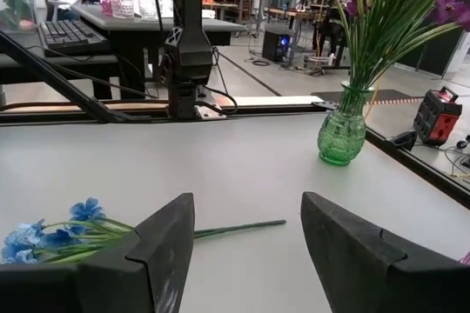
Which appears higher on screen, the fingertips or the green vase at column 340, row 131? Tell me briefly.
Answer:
The green vase at column 340, row 131 is higher in the picture.
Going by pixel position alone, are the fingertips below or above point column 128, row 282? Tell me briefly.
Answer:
The fingertips appear above point column 128, row 282 in the image.
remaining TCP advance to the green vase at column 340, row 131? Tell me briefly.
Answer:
The green vase at column 340, row 131: 34.6 cm.
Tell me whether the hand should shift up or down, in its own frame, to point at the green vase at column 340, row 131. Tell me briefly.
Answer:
It's down.
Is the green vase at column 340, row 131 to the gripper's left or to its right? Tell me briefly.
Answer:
right
